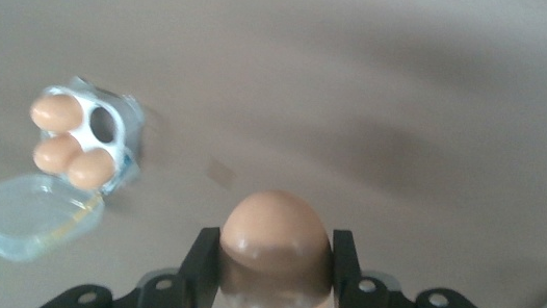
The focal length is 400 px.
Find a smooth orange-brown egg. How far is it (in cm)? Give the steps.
Location: (90, 169)
Endpoints: (73, 183), (110, 155)
Apparent span = √((110 - 73)² + (183 - 155)²) = 46 px
True span ≈ 4.4 cm
Distance = focal length × true span / apparent span = 400 × 4.4 / 46 = 38.3 cm
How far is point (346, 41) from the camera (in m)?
0.336
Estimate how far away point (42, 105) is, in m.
0.391
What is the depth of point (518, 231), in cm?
32.5
